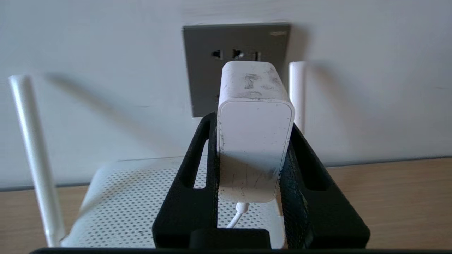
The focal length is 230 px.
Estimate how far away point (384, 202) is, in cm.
28.7
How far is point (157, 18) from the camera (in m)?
0.185
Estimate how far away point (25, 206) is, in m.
0.301
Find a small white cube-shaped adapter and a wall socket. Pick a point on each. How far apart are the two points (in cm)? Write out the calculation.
Small white cube-shaped adapter: at (256, 112), depth: about 9.1 cm
Wall socket: at (219, 43), depth: about 19.3 cm
Gap in the image plane: about 6.9 cm
Depth gap = 19.3 - 9.1 = 10.2 cm
Straight-line distance = sqrt(gap in the image plane^2 + depth gap^2) = sqrt(6.9^2 + 10.2^2) = 12.3 cm
